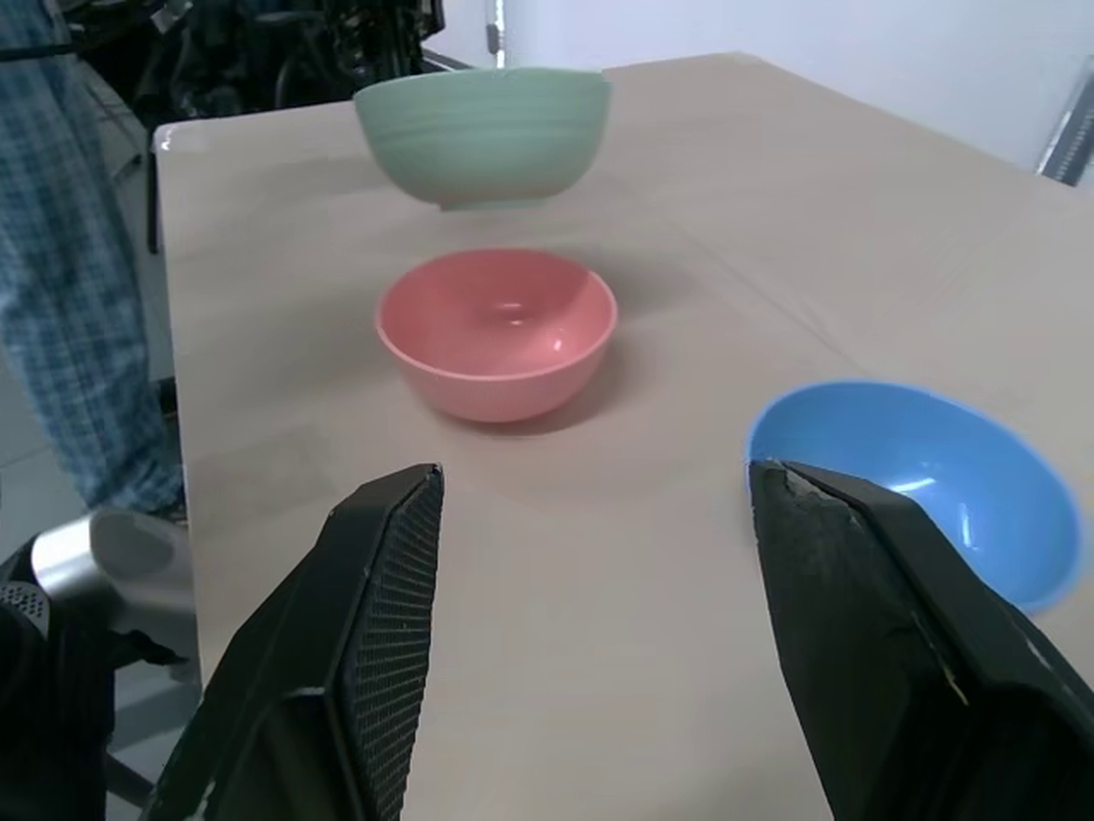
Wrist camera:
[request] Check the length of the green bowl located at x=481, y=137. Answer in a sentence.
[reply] In real life, the green bowl located at x=481, y=137 is about 117 mm long.
